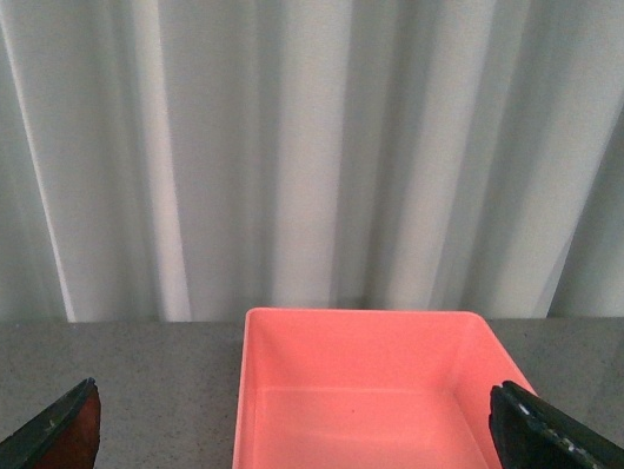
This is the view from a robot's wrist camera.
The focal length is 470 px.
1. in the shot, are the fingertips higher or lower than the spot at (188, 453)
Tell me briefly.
The fingertips are higher in the shot.
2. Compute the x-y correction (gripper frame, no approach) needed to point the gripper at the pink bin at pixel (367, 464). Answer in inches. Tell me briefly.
You'd move 4.1 inches to the right and 11.8 inches down.
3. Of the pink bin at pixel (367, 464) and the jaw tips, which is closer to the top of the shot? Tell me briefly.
The jaw tips are nearer the top of the shot than the pink bin at pixel (367, 464).
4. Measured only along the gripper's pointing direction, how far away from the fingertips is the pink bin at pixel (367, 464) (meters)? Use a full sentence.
The along-axis distance from the fingertips to the pink bin at pixel (367, 464) works out to 0.226 meters.
